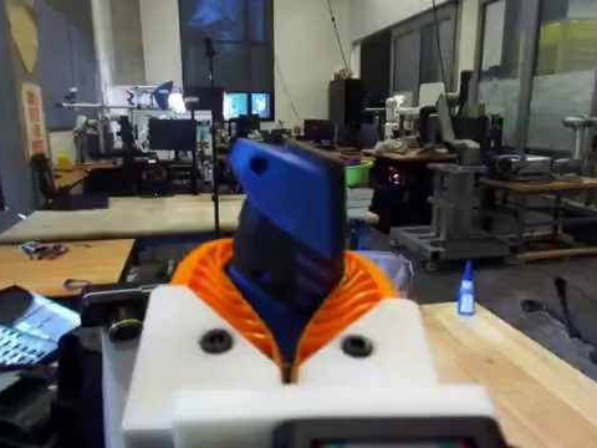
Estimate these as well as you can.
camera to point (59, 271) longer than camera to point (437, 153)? nope
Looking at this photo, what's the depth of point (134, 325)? 0.9 ft
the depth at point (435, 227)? 13.5 ft
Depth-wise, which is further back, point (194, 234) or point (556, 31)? point (556, 31)
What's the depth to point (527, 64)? 16.8 ft
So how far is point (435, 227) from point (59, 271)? 10.8 ft
